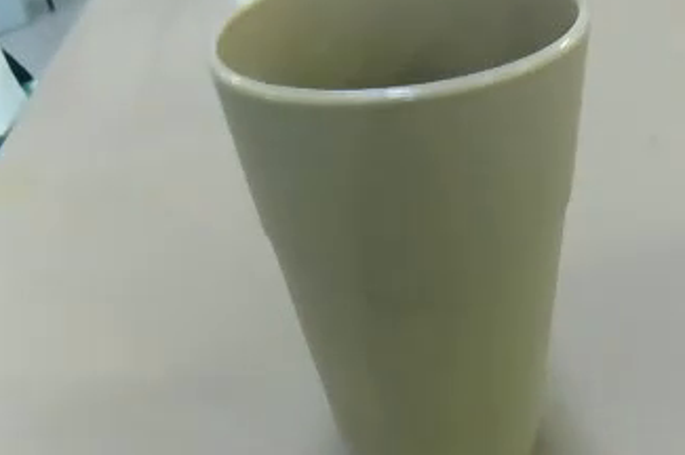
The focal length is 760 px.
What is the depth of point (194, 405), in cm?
29.7
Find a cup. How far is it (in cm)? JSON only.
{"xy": [403, 93], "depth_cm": 13.1}
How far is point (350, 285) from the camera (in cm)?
16.9
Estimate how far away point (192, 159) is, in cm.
43.7
